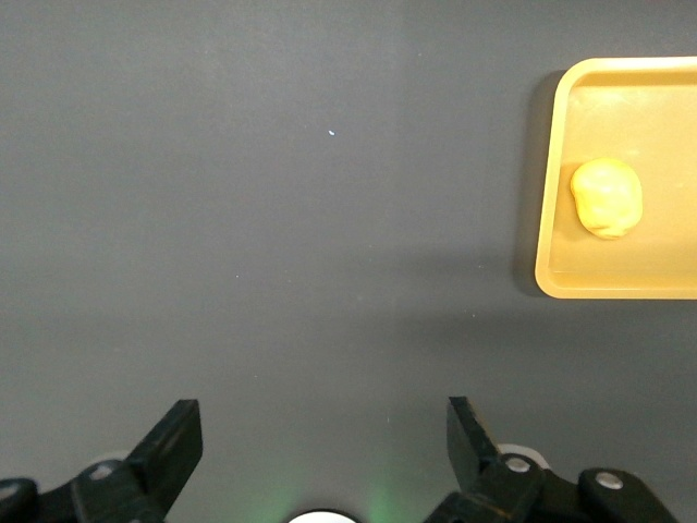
What's the z-distance of the tray @ column 566, row 278 from the camera?
[1] 88 cm
[2] 30 cm
[3] 17 cm
[4] 51 cm
[4] 51 cm
Estimate how far the tray @ column 566, row 278 sits to the left or right of the gripper tips.
[1] right by 27 cm
[2] left by 27 cm
[1] right by 27 cm
